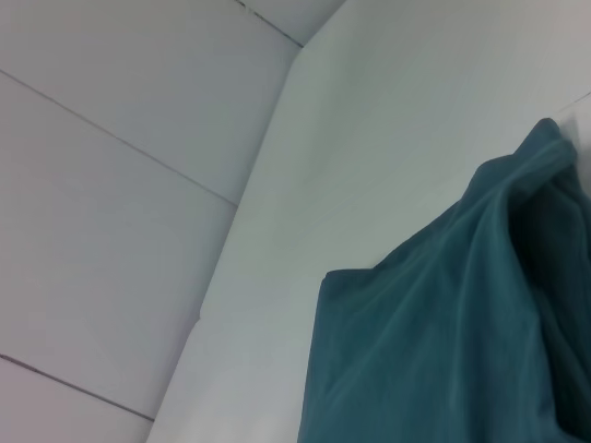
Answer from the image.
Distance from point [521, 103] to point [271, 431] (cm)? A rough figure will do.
36

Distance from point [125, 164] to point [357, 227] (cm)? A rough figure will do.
52

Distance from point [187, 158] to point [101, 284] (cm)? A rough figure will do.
26

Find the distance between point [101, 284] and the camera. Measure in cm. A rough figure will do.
98

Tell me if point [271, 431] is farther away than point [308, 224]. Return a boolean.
False

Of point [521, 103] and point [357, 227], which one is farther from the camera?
point [357, 227]

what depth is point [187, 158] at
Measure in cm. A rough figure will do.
111

